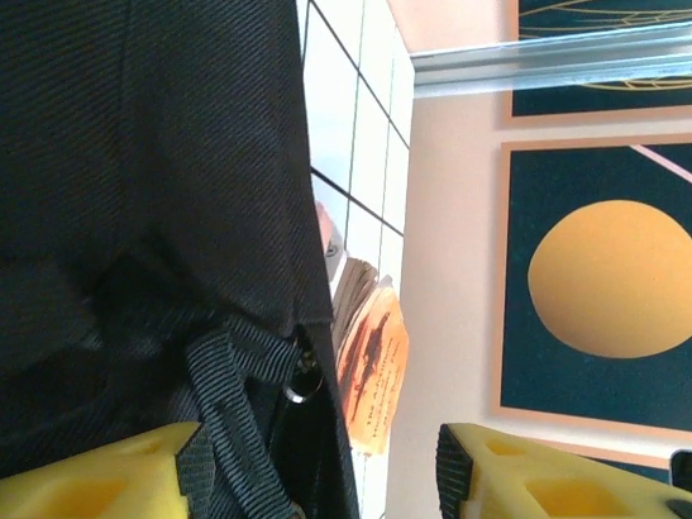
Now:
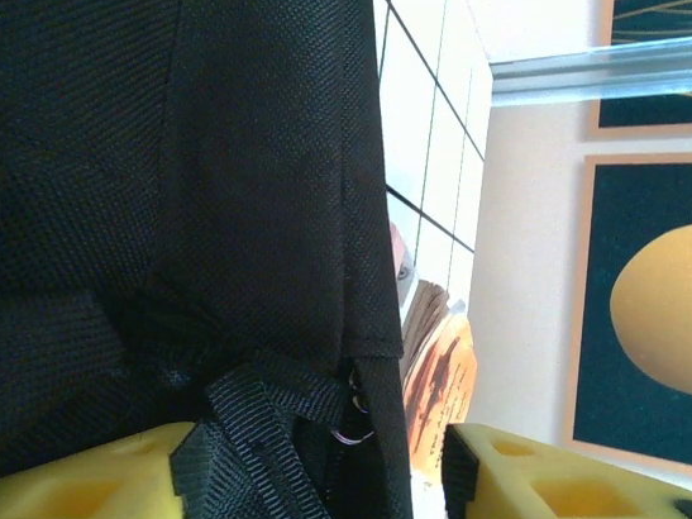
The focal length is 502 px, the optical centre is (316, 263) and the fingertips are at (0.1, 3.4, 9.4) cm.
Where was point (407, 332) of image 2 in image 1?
[339, 308]
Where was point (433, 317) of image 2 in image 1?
[363, 292]
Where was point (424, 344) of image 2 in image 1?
[355, 318]
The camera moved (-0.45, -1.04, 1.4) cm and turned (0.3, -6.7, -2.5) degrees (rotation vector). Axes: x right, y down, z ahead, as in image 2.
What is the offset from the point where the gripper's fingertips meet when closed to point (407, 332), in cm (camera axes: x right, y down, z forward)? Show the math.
In image 1: (339, 308)
Lens distortion: small
Without the rotation = (339, 308) rotated by (-0.3, 6.7, 2.5) degrees = (396, 313)
Disparity in y = 313 - 332 = -19 px
Pixels from centre = 313 - 263 = 50 px
Depth = (focal length × move down - pixels from centre × move ahead) / disparity = (502 × (-1.04) - 50 × 1.4) / (-19) = (-522.08 - 70) / (-19) = -592.08 / (-19) = 31.2 cm
Right of the camera = (x - centre x) × depth / focal length = (407 - 316) × 31.2 / 502 = 5.7 cm
Down from the camera = (y - centre y) × depth / focal length = (332 - 263) × 31.2 / 502 = 4.3 cm
Offset = (right, down, depth) - fingertips = (5.7, 4.3, 31.2) - (0.1, 3.4, 9.4) = (5.6, 0.9, 21.8) cm
Would closing now pinch that exact spot? no
